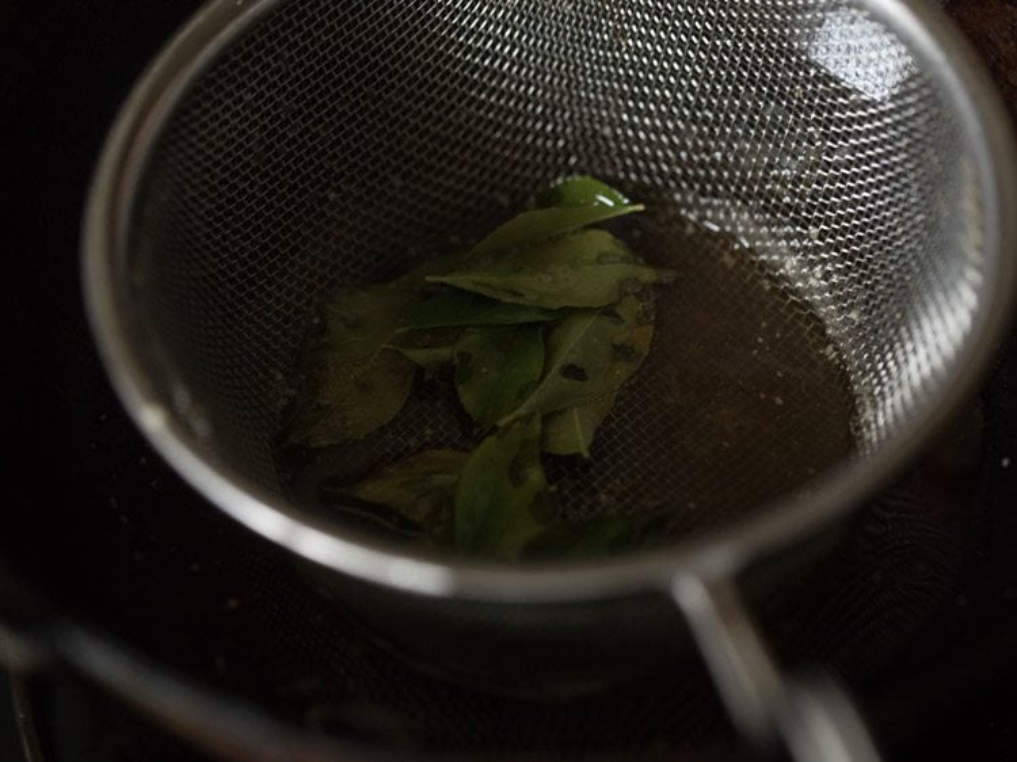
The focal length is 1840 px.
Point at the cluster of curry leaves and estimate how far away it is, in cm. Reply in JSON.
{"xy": [505, 364], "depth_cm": 27.6}
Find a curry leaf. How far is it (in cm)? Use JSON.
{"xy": [557, 273], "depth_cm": 28.4}
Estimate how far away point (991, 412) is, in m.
0.263
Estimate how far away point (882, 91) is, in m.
0.271
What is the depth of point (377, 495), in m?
0.263
